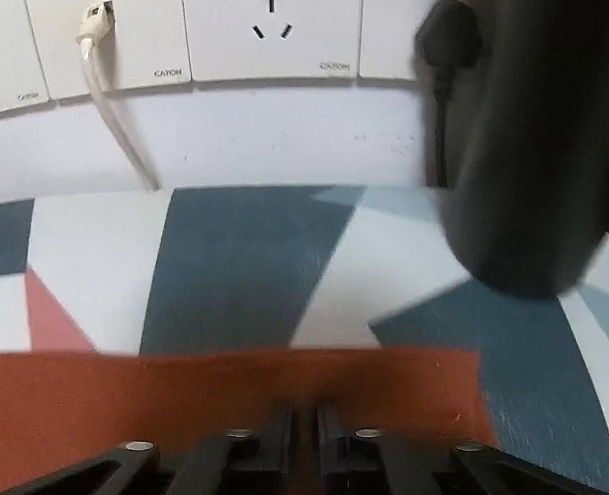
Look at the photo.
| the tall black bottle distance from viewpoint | 16 centimeters |
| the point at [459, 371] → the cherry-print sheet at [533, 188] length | no cherry-print sheet in view |
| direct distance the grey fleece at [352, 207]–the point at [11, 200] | no grey fleece in this image |
